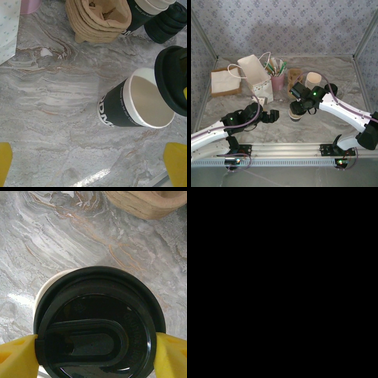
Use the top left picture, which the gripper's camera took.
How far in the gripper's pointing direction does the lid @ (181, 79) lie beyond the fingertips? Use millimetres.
80 millimetres
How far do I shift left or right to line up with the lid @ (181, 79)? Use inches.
3.8 inches right
